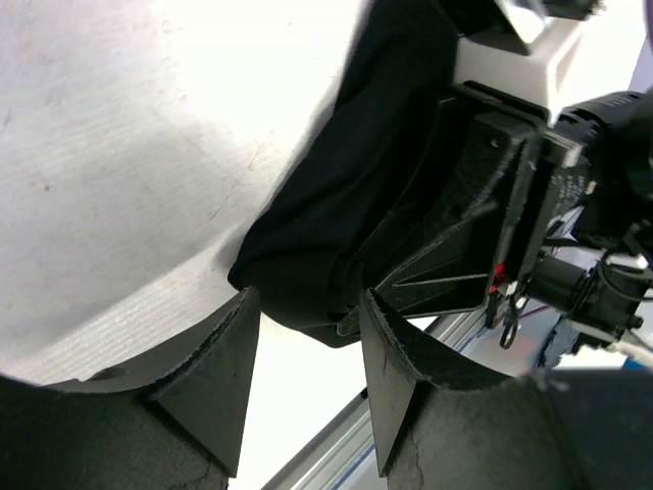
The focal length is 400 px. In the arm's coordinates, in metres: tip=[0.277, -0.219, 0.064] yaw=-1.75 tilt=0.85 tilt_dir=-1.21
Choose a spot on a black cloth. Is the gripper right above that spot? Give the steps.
Black cloth: pixel (298, 252)
Where the gripper would land: (236, 249)
Offset right in the picture ≈ 0.024 m
Offset up in the picture ≈ -0.005 m
Picture right, in the arm's axes = (cos(yaw), sin(yaw)) = (cos(-1.75), sin(-1.75)) = (-0.178, -0.984)
Picture up, in the arm's axes = (-sin(yaw), cos(yaw)) = (0.984, -0.178)
Move = offset right × picture right + offset up × picture up = 0.024 × (-0.178, -0.984) + (-0.005) × (0.984, -0.178) = (-0.009, -0.023) m
Goal = tip + move = (0.277, -0.219) + (-0.009, -0.023) = (0.268, -0.242) m
Distance to move = √((-0.009)² + (-0.023)²) = 0.025 m
Lined up (within 0.02 m)? 0.025 ≥ 0.02, so no
